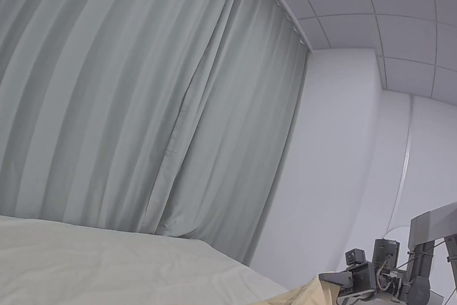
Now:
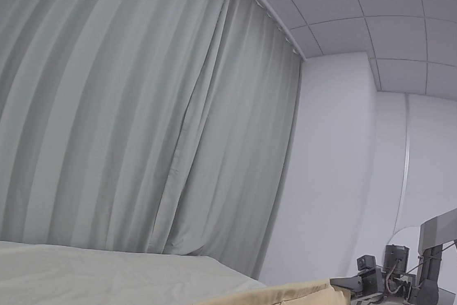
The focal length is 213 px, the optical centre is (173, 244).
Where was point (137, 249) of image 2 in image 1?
[130, 228]
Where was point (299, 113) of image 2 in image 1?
[302, 104]
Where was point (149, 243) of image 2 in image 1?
[142, 223]
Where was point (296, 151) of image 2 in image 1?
[295, 141]
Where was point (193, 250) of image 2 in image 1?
[186, 232]
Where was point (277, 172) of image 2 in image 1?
[274, 161]
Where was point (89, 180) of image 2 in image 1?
[84, 157]
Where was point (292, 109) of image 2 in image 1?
[295, 99]
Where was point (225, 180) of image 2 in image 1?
[221, 165]
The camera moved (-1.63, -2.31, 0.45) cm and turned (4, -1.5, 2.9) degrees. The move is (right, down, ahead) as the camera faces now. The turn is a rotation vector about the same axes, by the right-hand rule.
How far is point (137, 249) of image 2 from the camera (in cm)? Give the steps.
In image 1: (130, 228)
Lens distortion: small
Without the rotation = (130, 228) rotated by (-4, 1.5, -2.9) degrees = (135, 245)
Shift in y = 245 − 249 = -4 px, too small to triangulate
Estimated depth ≈ 140.7 cm
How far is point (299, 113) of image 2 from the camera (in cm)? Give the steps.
In image 1: (302, 104)
Lens distortion: too large to triangulate
Estimated depth ≈ 191.7 cm
